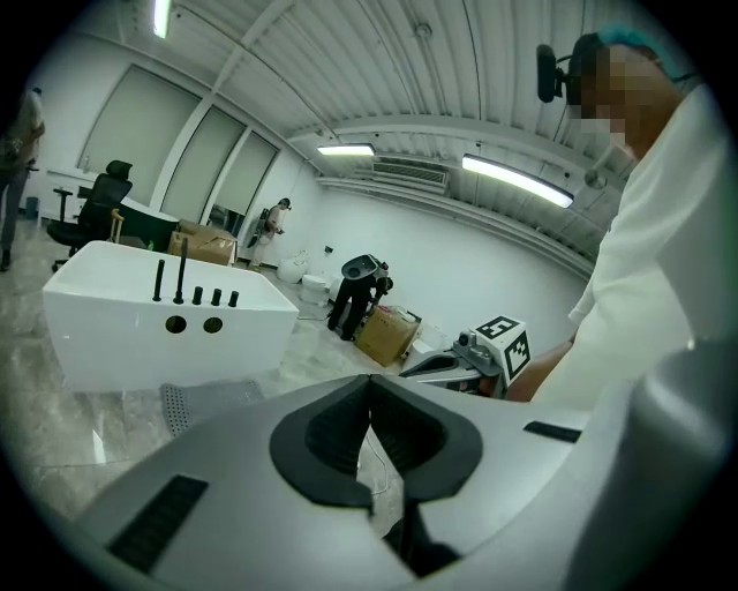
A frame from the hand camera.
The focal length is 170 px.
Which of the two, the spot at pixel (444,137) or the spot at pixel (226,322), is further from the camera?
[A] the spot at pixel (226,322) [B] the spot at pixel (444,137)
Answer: [B]
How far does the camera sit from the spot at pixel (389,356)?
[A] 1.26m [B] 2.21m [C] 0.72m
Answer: [B]
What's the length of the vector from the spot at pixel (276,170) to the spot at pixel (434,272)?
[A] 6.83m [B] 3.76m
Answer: [B]
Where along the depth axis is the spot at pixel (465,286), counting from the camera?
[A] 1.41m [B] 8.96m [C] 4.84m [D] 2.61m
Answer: [D]
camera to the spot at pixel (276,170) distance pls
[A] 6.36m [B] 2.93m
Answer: [B]
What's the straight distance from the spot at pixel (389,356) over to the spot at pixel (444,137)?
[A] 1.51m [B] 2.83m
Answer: [B]
